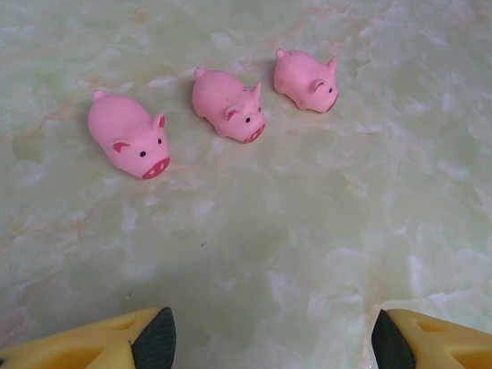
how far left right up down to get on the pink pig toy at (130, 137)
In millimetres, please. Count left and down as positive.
(73, -12)
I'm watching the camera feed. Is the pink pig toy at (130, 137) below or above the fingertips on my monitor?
above
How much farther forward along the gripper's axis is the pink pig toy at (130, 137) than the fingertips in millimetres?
95
